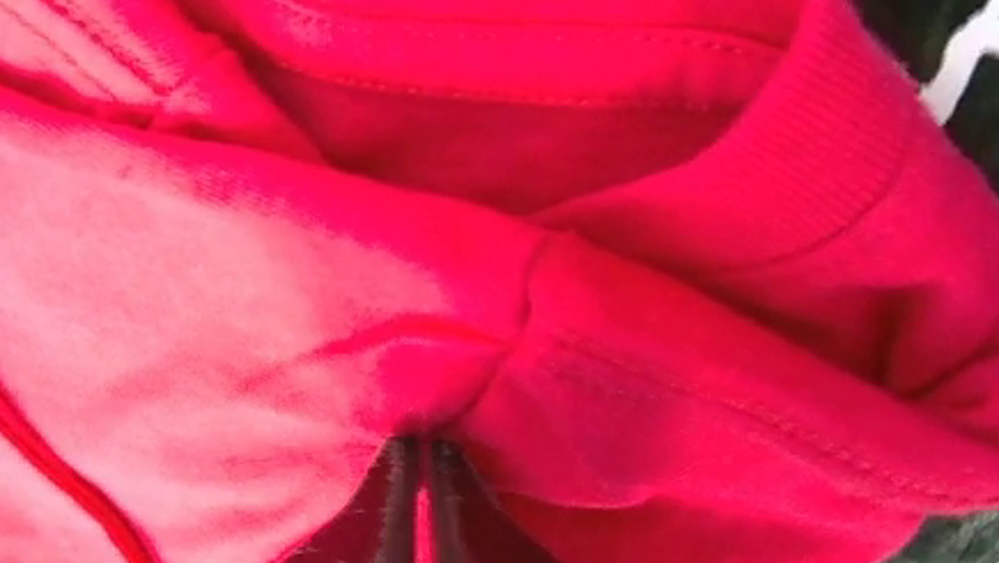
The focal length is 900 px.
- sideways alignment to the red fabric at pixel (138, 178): 38 millimetres to the left
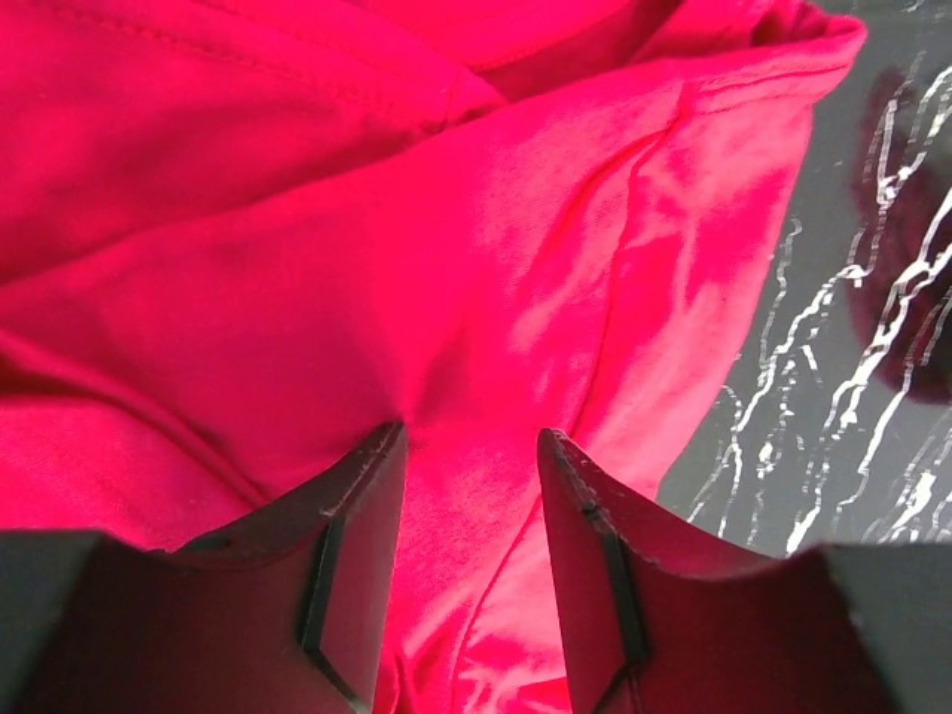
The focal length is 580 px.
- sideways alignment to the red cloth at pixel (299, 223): 35 millimetres to the left
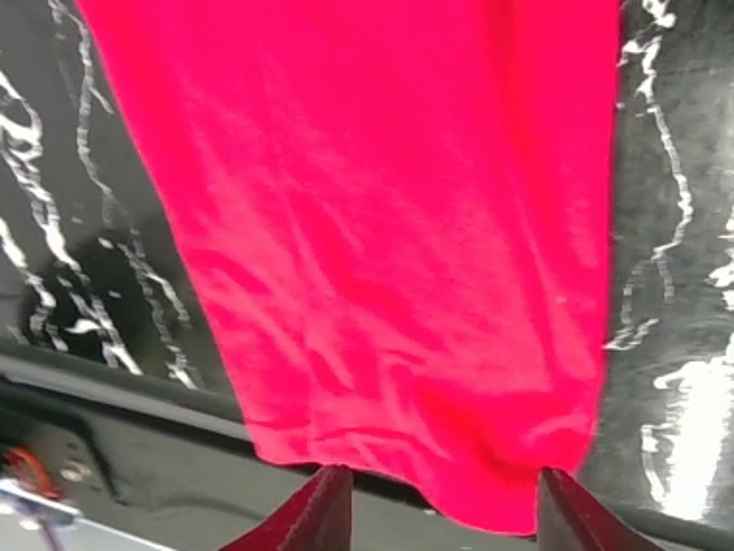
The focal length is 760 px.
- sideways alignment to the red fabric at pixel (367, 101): 23 millimetres to the left
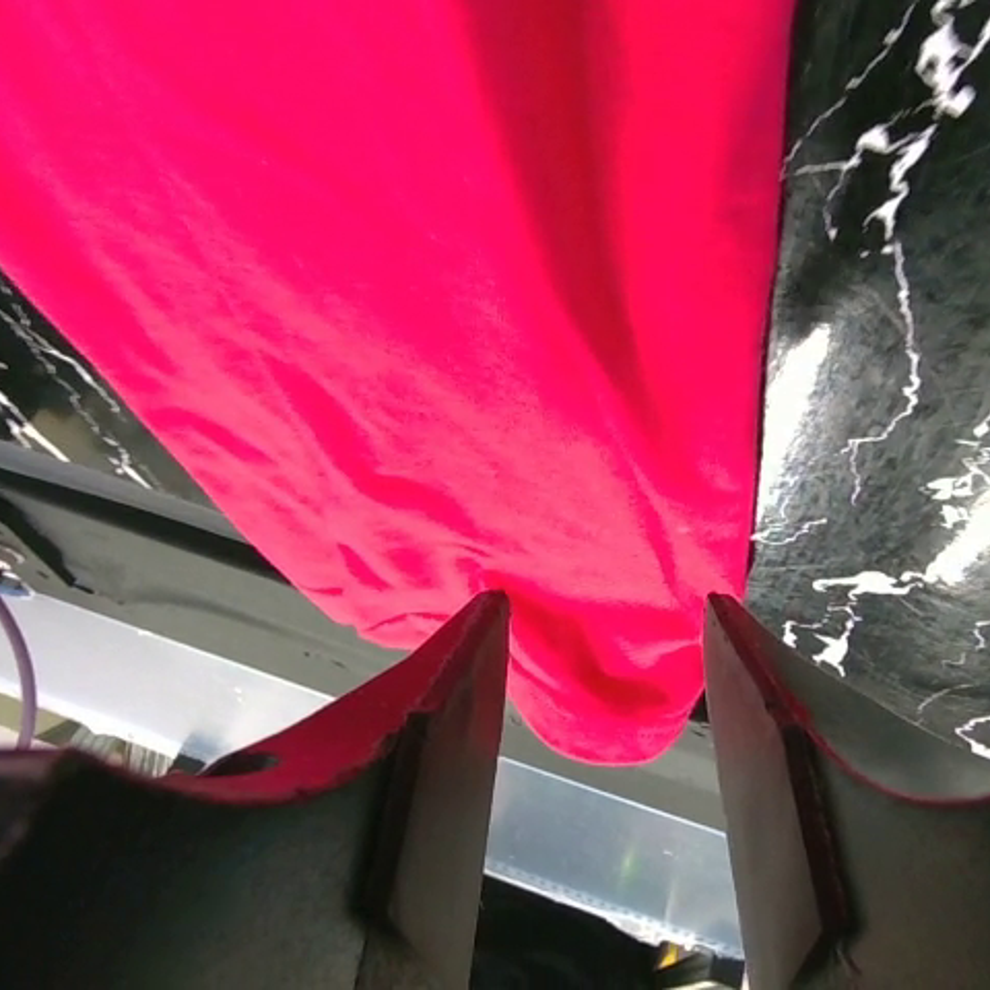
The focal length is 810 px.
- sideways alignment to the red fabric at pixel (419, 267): 33 millimetres to the left
